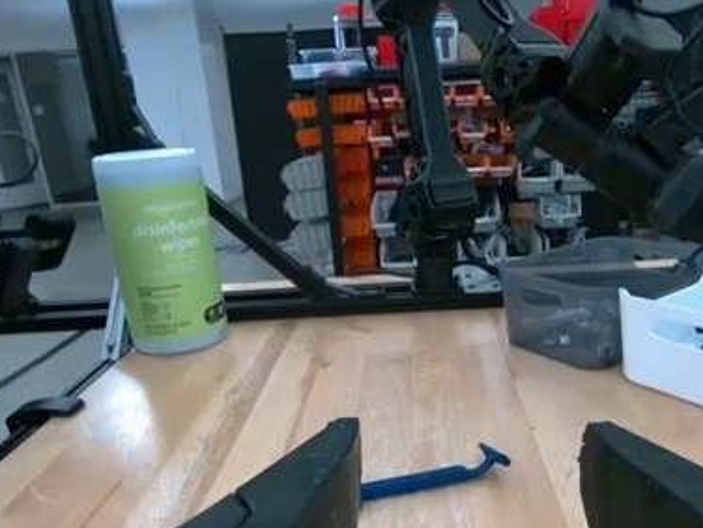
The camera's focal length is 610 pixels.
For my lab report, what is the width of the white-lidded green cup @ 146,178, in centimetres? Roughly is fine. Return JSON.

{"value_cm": 10}

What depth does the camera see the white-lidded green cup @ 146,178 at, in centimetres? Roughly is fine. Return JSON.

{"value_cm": 59}

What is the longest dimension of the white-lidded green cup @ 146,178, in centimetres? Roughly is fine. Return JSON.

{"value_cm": 21}

